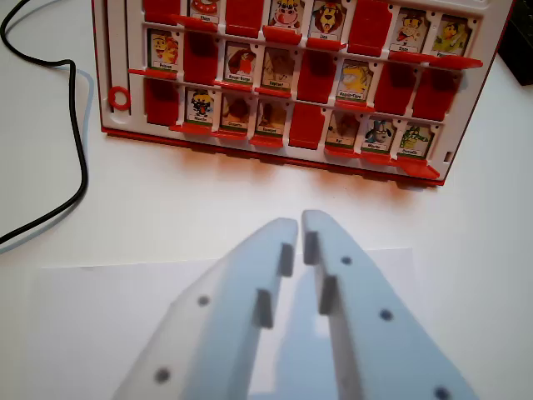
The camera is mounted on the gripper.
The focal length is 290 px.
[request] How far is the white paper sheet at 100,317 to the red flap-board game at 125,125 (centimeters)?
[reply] 16.0 centimetres
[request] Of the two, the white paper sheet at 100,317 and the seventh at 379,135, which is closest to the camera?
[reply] The white paper sheet
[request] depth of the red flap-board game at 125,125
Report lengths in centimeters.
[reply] 26.2 centimetres
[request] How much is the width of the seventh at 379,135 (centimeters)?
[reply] 2.2 centimetres
